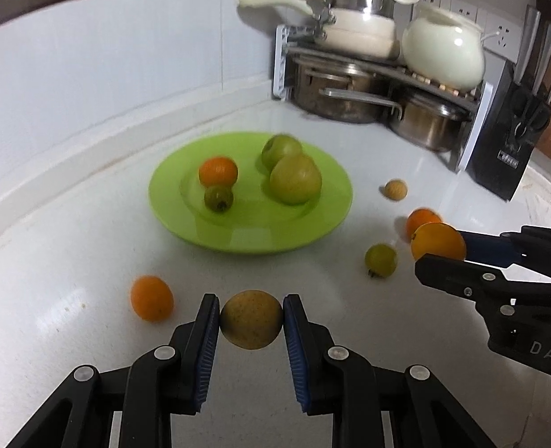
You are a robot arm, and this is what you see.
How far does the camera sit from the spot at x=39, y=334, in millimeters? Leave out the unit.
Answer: 152
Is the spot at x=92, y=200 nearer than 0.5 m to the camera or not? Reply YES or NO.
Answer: YES.
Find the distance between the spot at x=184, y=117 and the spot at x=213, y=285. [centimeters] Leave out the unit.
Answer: 31.3
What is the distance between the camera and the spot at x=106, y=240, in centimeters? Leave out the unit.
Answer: 23.8
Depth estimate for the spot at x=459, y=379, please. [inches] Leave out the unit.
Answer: 6.2
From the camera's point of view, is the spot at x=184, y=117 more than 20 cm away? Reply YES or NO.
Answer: YES.
